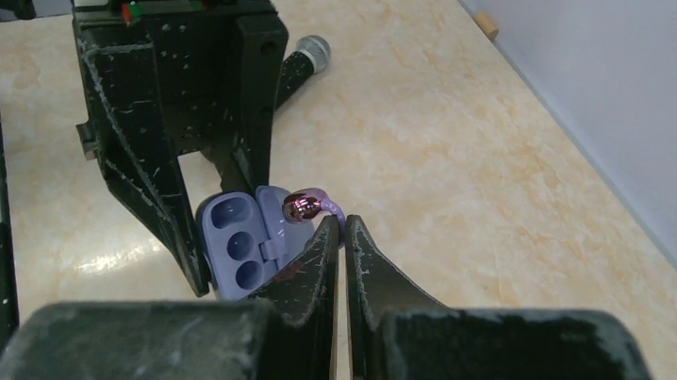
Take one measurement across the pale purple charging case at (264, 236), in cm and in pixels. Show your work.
True size ≈ 4.9 cm
Edges: (205, 253), (311, 224)
Apparent size = √((311 − 205)² + (253 − 224)²) = 110 px
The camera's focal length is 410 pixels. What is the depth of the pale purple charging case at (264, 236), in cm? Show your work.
Distance from the camera = focal length × true size / apparent size = 410 × 4.9 / 110 = 18.3 cm
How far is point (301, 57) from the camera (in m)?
0.542
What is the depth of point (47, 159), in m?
0.444
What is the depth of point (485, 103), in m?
0.623
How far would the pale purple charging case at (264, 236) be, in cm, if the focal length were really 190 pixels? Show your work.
Distance from the camera = focal length × true size / apparent size = 190 × 4.9 / 110 = 8.5 cm
